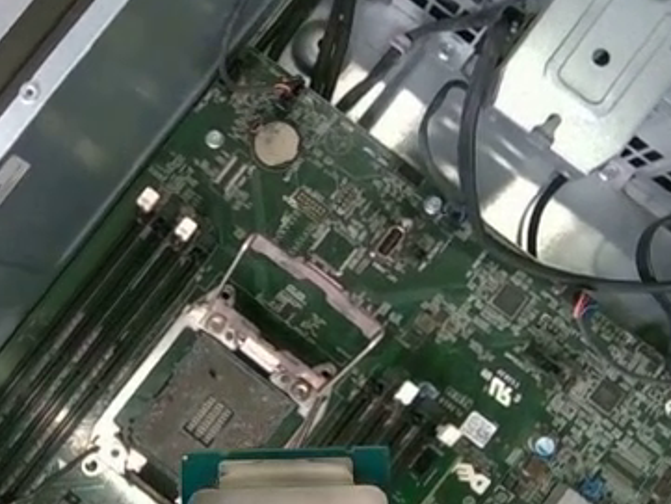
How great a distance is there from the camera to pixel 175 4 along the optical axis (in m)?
0.226

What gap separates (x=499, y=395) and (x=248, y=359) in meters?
0.110

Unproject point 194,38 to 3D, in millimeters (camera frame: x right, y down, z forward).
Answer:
(-53, -79, 271)

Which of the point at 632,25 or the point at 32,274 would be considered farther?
the point at 32,274

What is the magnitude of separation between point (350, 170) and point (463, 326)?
8.5cm

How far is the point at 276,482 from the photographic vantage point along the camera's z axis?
0.158 metres

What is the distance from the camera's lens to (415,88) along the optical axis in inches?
13.87

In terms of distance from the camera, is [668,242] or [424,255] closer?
[424,255]

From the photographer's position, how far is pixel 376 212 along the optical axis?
331 mm

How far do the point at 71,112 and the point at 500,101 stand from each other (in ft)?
0.460

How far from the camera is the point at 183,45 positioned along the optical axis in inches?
10.40

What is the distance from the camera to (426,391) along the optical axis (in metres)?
0.319

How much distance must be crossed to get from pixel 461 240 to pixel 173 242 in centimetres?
12.6

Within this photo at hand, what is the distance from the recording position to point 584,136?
25.7 cm

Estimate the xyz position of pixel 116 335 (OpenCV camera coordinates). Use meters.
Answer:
(-0.095, 0.036, 0.313)

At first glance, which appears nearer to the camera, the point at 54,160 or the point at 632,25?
the point at 54,160

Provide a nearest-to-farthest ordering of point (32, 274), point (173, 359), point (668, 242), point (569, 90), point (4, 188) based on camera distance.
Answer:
point (4, 188), point (569, 90), point (32, 274), point (173, 359), point (668, 242)

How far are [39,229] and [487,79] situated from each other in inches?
6.69

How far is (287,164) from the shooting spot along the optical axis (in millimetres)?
325

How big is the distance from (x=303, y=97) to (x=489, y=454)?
17.6 cm

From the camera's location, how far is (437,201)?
0.333 metres

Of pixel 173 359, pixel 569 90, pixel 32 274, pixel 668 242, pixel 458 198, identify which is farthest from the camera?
pixel 668 242

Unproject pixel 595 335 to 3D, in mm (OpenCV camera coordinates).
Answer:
(113, 37, 336)
